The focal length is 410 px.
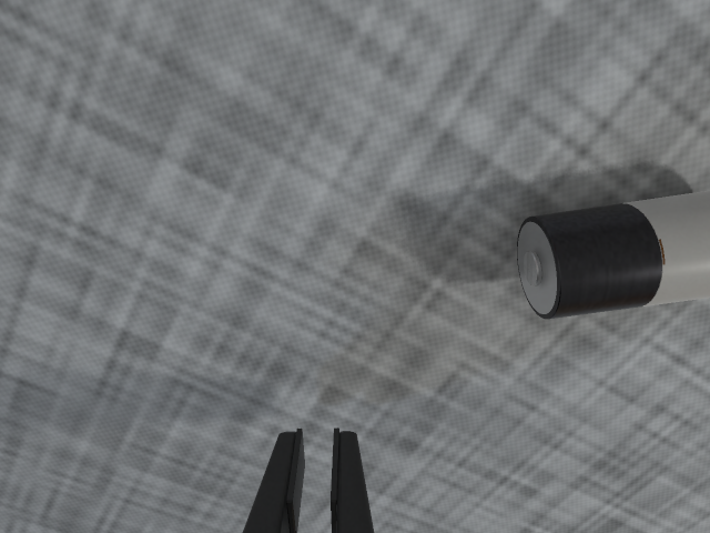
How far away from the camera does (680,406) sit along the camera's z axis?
0.466ft

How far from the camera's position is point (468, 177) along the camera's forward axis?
0.349 ft

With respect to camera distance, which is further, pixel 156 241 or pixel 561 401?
pixel 561 401

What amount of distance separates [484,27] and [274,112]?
2.03 inches

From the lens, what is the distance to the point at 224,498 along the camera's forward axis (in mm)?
157

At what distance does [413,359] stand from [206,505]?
0.102 meters

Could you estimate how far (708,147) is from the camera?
0.343 ft

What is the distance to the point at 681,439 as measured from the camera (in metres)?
0.149

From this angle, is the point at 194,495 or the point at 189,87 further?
the point at 194,495

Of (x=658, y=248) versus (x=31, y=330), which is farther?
(x=31, y=330)

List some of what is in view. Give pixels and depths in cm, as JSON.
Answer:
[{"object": "battery", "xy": [616, 255], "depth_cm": 9.0}]

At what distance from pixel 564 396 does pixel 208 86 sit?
14.3cm

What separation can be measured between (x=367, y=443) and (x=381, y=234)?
0.079 meters

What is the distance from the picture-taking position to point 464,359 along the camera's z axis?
0.131 m

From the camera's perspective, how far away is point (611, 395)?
13.9 centimetres

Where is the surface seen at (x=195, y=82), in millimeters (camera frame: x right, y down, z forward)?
(-37, -43, 96)

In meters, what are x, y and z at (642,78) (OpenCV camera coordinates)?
(0.068, -0.044, 0.097)

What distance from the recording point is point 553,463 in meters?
0.153
